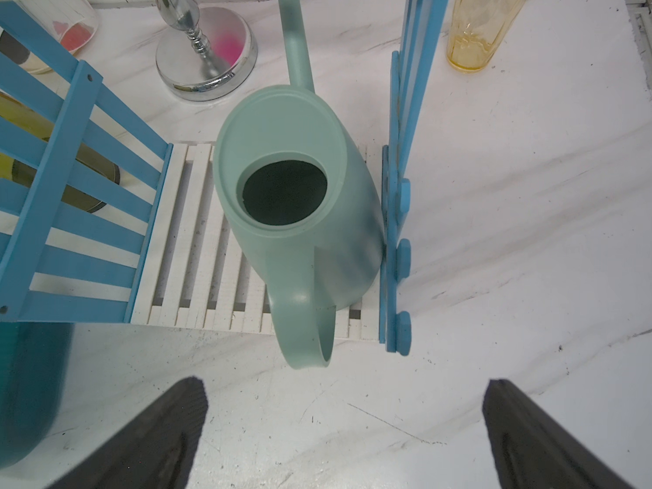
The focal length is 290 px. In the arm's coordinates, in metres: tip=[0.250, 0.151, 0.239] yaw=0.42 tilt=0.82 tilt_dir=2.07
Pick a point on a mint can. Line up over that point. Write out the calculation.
Mint can: at (295, 114)
Spot straight below the gripper: (366, 359)
Offset right in the image ≈ -0.035 m
Offset up in the image ≈ 0.133 m
Image right, in the arm's axes = (cos(yaw), sin(yaw)) = (cos(0.42), sin(0.42)) = (0.913, 0.408)
Image up, in the arm's axes = (-sin(yaw), cos(yaw)) = (-0.408, 0.913)
Move = offset right × image right + offset up × image up = -0.035 × (0.913, 0.408) + 0.133 × (-0.408, 0.913) = (-0.086, 0.107) m
New position = tip + move = (0.250, 0.151) + (-0.086, 0.107) = (0.164, 0.258) m
Length of the move = √((-0.086)² + 0.107²) = 0.137 m
Lined up already (within 0.02 m)? 0.137 ≥ 0.02, so no
